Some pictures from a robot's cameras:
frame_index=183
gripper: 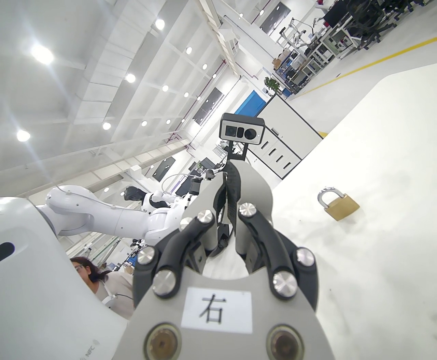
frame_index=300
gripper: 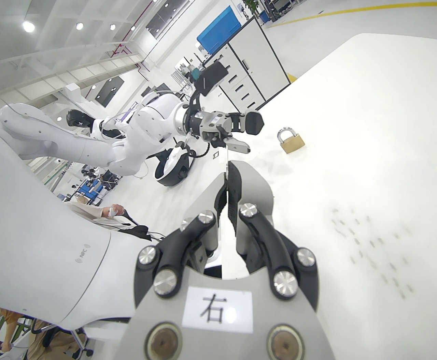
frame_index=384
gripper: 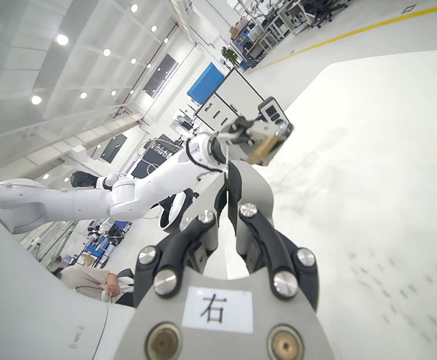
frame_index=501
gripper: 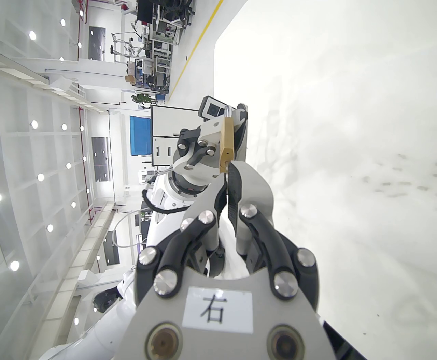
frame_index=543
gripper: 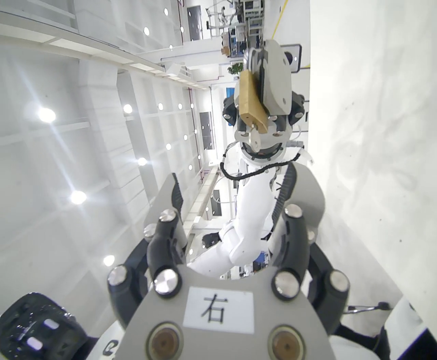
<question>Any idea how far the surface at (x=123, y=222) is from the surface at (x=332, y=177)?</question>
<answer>4.86 metres.</answer>
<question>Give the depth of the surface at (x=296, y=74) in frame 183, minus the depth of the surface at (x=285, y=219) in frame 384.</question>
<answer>5.22 metres.</answer>
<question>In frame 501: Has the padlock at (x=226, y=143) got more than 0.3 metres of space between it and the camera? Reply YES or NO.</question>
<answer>NO.</answer>
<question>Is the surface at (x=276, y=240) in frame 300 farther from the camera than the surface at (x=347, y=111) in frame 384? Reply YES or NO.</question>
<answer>NO.</answer>
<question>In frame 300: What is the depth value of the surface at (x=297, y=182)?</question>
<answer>0.30 metres.</answer>
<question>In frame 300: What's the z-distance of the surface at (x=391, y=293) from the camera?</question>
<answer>0.15 metres.</answer>
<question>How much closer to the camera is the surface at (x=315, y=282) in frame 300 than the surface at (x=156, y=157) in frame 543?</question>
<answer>5.07 metres.</answer>
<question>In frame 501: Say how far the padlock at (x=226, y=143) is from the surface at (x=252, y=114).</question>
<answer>0.24 metres.</answer>
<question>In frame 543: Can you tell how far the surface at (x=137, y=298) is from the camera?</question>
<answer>0.07 metres.</answer>
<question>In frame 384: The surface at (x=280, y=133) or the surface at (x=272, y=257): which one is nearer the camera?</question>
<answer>The surface at (x=272, y=257).</answer>
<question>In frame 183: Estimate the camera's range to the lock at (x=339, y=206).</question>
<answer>0.26 metres.</answer>
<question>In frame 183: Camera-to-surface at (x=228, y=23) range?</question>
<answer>5.01 metres.</answer>
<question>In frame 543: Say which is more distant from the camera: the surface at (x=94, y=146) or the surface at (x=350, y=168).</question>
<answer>The surface at (x=94, y=146).</answer>
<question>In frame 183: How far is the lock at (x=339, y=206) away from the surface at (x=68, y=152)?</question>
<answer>5.64 metres.</answer>
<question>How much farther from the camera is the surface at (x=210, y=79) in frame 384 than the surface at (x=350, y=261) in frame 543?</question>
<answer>0.70 metres.</answer>
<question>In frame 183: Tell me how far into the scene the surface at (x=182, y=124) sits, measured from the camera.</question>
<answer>7.03 metres.</answer>
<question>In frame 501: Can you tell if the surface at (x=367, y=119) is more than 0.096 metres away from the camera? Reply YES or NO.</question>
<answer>YES.</answer>
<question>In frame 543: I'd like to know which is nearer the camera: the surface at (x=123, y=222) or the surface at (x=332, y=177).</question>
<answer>The surface at (x=332, y=177).</answer>
